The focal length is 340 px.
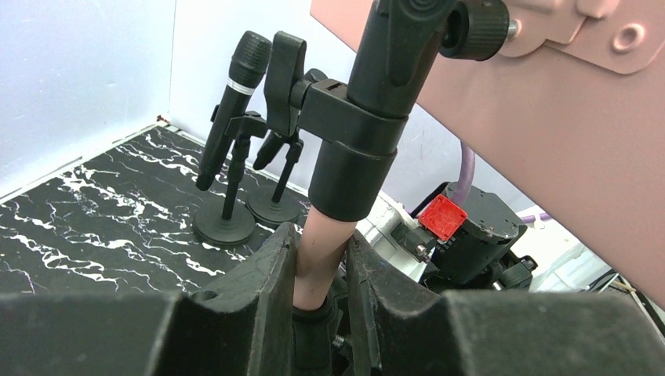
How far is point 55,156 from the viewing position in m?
0.58

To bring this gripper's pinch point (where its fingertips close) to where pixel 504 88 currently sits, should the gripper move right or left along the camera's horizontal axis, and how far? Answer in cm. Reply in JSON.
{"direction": "right", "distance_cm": 6.8}

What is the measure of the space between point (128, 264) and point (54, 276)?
86 mm

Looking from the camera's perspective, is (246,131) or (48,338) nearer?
(48,338)

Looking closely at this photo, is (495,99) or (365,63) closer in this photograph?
(365,63)

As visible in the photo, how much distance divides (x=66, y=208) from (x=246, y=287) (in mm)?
595

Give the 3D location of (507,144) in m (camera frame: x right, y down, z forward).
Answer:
(0.069, -0.018, 0.128)

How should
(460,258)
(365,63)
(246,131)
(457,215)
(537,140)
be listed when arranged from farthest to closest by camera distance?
(246,131) → (460,258) → (457,215) → (537,140) → (365,63)

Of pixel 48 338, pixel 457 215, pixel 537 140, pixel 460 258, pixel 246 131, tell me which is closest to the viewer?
pixel 48 338

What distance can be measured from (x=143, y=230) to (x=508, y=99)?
0.57m

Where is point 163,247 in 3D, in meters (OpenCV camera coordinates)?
(-0.258, 0.090, 0.534)

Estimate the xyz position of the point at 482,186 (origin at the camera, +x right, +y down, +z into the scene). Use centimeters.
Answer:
(32.7, -0.9, 70.6)

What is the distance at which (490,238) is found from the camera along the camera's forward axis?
213 mm

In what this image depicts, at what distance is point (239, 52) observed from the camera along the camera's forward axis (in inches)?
16.15

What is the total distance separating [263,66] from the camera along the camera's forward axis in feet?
1.39

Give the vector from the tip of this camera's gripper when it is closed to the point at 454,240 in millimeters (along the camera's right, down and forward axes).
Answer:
(87, 15, 74)

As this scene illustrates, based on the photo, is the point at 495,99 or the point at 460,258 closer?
the point at 495,99

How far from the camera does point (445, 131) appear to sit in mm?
665

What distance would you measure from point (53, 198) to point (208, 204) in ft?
0.78

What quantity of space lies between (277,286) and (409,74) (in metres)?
0.07

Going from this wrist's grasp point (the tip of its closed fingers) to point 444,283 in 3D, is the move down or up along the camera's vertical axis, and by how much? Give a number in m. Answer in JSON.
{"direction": "down", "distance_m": 0.050}

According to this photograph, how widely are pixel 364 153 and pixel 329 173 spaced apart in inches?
0.54

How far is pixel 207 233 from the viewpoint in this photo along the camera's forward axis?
0.57 metres

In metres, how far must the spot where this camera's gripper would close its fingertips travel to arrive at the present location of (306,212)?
0.57

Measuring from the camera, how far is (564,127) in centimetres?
11.3

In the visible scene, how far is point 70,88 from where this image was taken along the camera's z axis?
0.56m

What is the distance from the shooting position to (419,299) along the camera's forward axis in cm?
7.3
